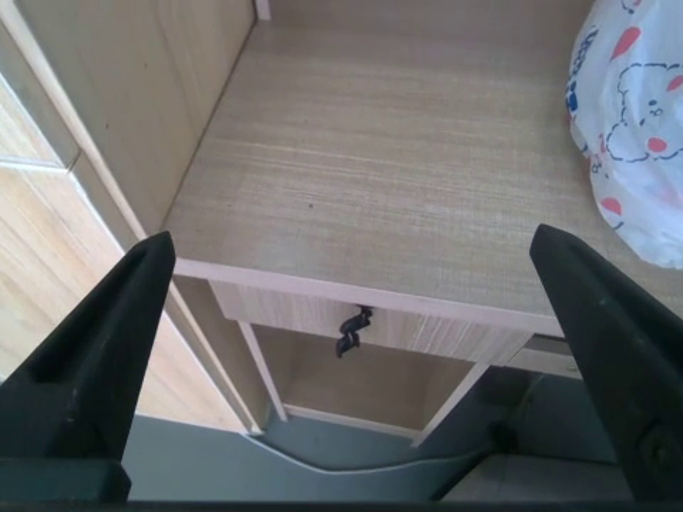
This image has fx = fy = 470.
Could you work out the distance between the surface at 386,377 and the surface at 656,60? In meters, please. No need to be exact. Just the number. 0.70
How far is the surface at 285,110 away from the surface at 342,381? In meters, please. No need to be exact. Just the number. 0.60
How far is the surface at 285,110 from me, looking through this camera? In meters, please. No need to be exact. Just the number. 0.46
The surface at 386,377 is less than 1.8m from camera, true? Yes
